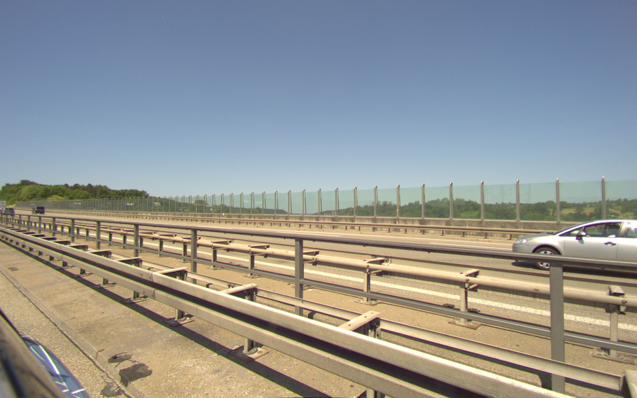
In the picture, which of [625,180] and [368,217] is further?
[368,217]

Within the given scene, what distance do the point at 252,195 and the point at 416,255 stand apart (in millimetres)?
27550

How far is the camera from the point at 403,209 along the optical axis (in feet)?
82.0

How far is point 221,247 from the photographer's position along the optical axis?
6958 millimetres

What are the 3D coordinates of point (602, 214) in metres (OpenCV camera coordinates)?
(15.42, 0.86, 17.65)

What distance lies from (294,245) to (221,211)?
28111 mm

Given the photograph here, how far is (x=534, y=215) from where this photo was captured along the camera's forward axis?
64.5ft

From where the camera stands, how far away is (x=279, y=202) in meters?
34.7

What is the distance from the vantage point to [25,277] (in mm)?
6582

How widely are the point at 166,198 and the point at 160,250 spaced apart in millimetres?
44890

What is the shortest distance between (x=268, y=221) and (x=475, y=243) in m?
20.1

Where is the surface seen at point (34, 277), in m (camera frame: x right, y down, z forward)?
(-5.54, 1.53, 6.58)

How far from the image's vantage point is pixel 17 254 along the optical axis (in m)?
9.87

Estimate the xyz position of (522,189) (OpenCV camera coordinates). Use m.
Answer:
(12.65, -0.50, 20.05)

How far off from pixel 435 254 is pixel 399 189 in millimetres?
13841

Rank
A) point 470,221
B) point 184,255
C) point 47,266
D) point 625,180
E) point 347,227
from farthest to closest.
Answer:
point 347,227 > point 470,221 > point 625,180 > point 184,255 > point 47,266

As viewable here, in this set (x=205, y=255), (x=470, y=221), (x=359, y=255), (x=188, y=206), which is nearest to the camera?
(x=205, y=255)

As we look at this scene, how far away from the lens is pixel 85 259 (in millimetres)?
5301

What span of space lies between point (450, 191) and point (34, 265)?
2194cm

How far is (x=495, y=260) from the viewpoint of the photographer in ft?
35.2

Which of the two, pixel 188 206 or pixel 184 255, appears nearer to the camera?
pixel 184 255

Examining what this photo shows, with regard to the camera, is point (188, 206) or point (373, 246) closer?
point (373, 246)

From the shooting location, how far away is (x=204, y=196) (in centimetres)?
4367
